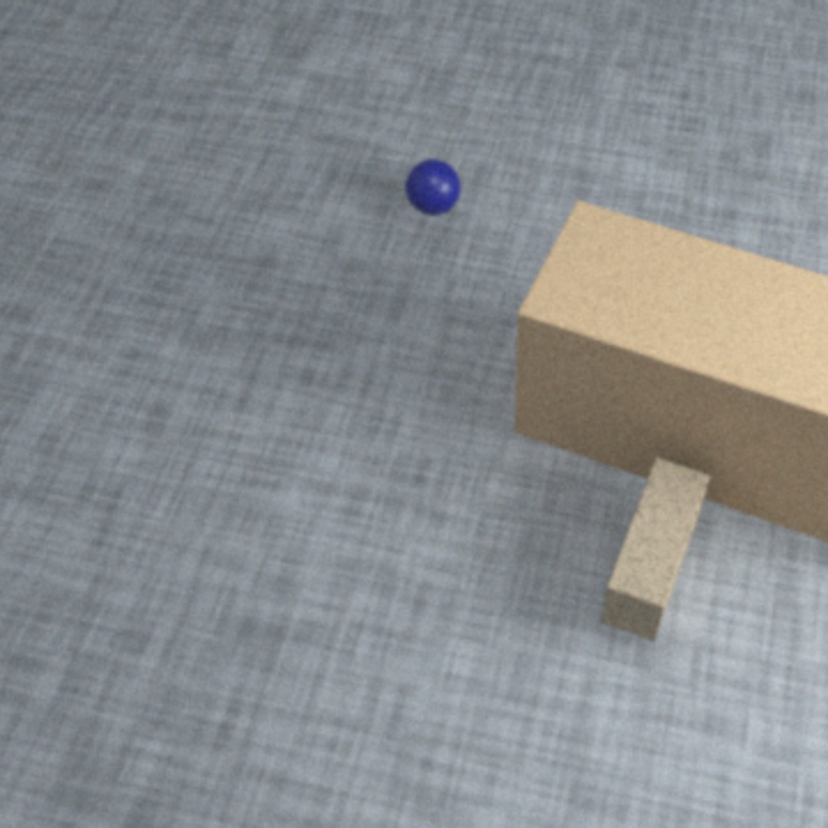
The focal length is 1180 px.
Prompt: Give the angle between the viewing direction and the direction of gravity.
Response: about 35 degrees

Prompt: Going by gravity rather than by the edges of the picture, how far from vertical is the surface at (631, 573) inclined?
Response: about 90 degrees

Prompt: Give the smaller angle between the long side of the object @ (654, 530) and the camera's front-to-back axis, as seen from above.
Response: about 29 degrees

